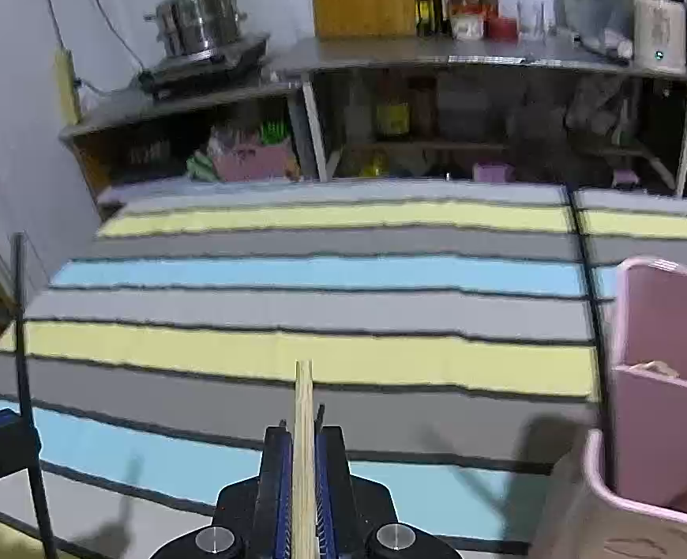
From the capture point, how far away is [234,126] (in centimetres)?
125.4

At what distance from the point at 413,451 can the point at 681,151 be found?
1.232 m

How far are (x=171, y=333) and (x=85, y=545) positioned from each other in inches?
7.59

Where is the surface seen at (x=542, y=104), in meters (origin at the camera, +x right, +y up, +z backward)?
(0.615, 0.540, -1.340)

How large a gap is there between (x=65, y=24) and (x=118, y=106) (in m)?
0.335

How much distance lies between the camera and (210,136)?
129.8cm

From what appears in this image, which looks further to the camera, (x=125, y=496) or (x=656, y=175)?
(x=656, y=175)

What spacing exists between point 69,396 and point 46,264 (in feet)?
3.676

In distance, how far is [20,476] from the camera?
0.274 m

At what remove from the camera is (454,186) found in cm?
52.8

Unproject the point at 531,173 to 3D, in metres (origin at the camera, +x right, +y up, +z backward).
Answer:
(0.515, 0.294, -1.244)

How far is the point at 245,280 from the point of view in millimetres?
434

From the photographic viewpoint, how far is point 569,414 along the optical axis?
0.275 metres

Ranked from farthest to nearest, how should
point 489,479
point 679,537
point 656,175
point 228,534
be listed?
point 656,175 → point 489,479 → point 679,537 → point 228,534

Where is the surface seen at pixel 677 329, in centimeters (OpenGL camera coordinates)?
(14.8, -1.8, -17.7)

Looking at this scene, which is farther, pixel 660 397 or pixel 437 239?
pixel 437 239

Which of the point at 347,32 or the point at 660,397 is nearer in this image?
the point at 660,397

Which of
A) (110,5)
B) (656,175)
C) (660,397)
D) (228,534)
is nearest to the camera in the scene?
(228,534)

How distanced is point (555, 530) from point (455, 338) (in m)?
0.178

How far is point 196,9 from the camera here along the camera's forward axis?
1.134 metres

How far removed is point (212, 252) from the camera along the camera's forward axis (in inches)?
18.85

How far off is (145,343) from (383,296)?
0.200 meters

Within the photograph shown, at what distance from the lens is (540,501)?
23.3 cm
